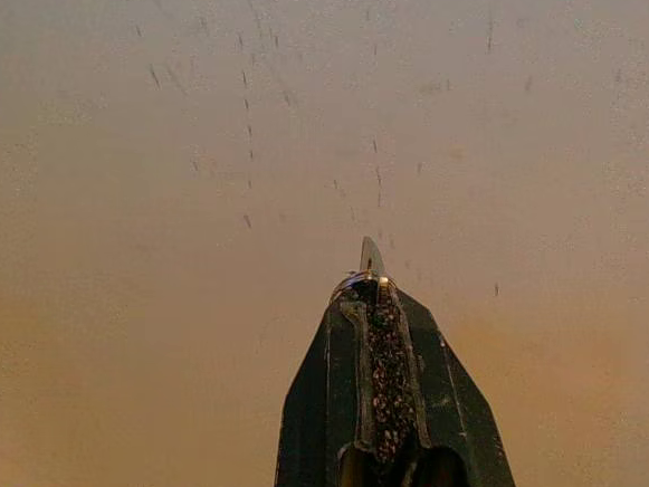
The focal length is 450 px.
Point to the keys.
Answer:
(369, 264)

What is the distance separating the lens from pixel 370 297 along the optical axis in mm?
96

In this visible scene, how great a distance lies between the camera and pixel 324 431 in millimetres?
67

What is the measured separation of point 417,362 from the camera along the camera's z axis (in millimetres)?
78

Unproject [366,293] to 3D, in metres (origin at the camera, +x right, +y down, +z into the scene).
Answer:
(0.009, 0.011, 0.098)

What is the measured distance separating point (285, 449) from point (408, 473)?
1.9 centimetres

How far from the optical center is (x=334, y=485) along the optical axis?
61mm

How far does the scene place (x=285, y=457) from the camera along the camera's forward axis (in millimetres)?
67

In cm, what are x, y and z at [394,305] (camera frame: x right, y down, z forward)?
(1.4, 1.3, 9.3)

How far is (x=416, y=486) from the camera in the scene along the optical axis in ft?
0.220

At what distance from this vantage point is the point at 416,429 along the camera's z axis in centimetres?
6.7

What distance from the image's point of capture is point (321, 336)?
8.6 centimetres
